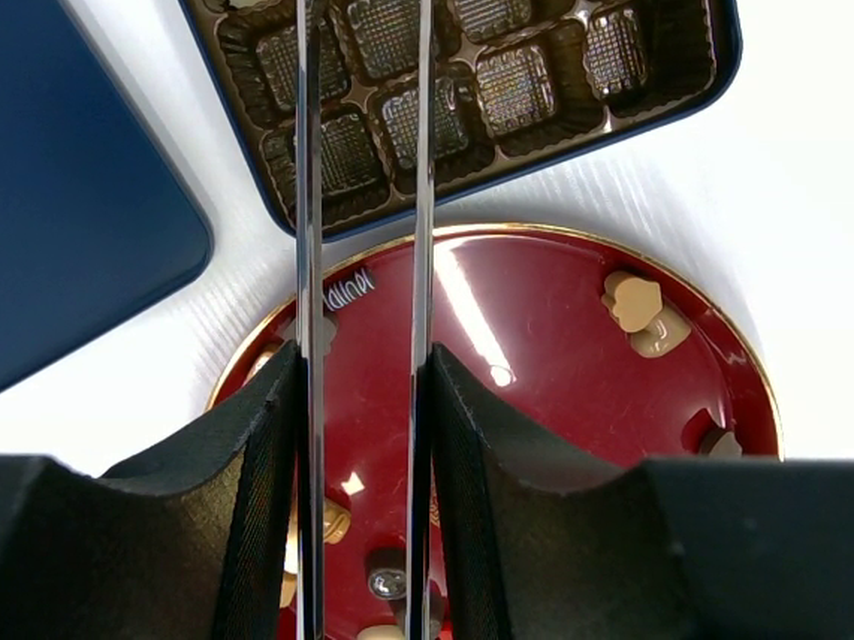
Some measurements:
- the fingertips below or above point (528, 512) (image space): above
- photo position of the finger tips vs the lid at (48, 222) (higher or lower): lower
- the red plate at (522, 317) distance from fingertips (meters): 0.163
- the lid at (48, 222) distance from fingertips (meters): 0.215
